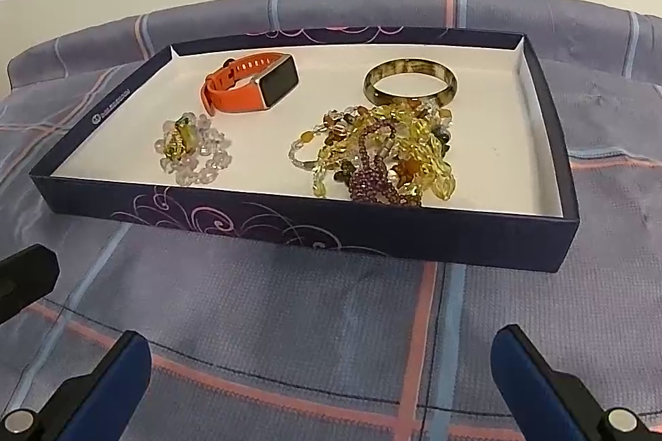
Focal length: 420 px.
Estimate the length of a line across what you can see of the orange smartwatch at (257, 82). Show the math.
Actual span ≈ 7.0 cm
Edge pixels: (200, 94), (297, 74)
Apparent span = √((297 - 200)² + (94 - 74)²) = 99 px
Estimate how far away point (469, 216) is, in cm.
14.6
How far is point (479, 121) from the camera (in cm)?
23.6
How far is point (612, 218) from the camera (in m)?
0.17
